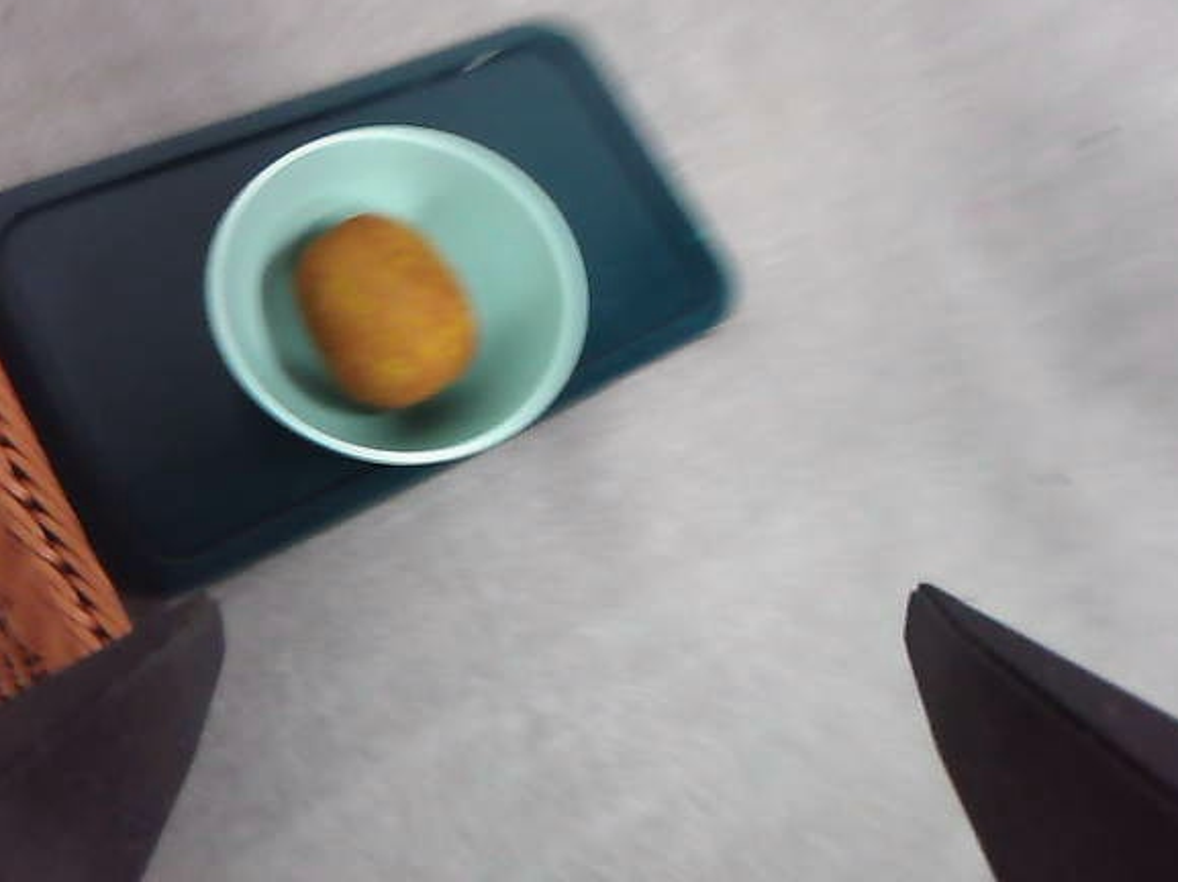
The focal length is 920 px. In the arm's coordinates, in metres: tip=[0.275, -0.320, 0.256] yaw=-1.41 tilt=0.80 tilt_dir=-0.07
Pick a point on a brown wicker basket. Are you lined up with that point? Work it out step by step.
Brown wicker basket: at (7, 595)
Spot straight below the gripper: (428, 730)
Error right in the picture ~ -0.136 m
Error up in the picture ~ 0.038 m
Picture right, in the arm's axes = (cos(yaw), sin(yaw)) = (cos(-1.41), sin(-1.41)) = (0.160, -0.987)
Picture up, in the arm's axes = (-sin(yaw), cos(yaw)) = (0.987, 0.160)
Move = error right * picture right + error up * picture up = -0.136 * (0.160, -0.987) + 0.038 * (0.987, 0.160) = (0.016, 0.140) m
Target = tip + move = (0.275, -0.320) + (0.016, 0.140) = (0.291, -0.180) m
Distance to move = sqrt(0.016**2 + 0.140**2) = 0.141 m
Lined up (within 0.02 m)? 0.141 >= 0.02, so no
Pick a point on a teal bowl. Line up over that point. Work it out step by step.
Teal bowl: at (474, 203)
Spot straight below the gripper: (428, 730)
Error right in the picture ~ 0.004 m
Error up in the picture ~ 0.185 m
Picture right, in the arm's axes = (cos(yaw), sin(yaw)) = (cos(-1.41), sin(-1.41)) = (0.160, -0.987)
Picture up, in the arm's axes = (-sin(yaw), cos(yaw)) = (0.987, 0.160)
Move = error right * picture right + error up * picture up = 0.004 * (0.160, -0.987) + 0.185 * (0.987, 0.160) = (0.183, 0.026) m
Target = tip + move = (0.275, -0.320) + (0.183, 0.026) = (0.458, -0.294) m
Distance to move = sqrt(0.183**2 + 0.026**2) = 0.185 m
Lined up before moving (within 0.02 m)? 0.185 >= 0.02, so no
